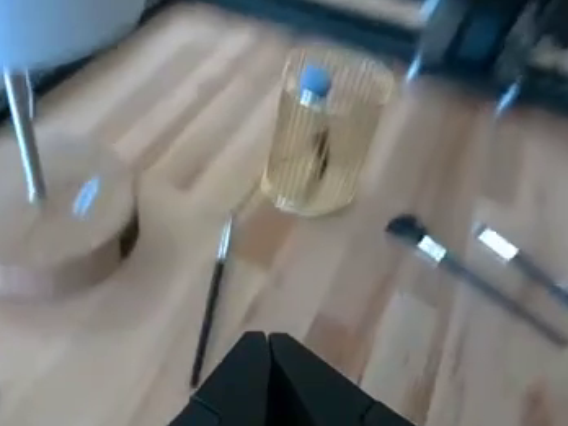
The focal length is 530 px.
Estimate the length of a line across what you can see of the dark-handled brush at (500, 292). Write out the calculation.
Actual span ≈ 15.3 cm
Edges: (393, 219), (567, 338)
Span in pixels = √((567 − 393)² + (338 − 219)²) = 211 px
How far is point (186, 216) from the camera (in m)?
0.424
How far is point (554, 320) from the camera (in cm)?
38.9
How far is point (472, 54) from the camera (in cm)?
59.6
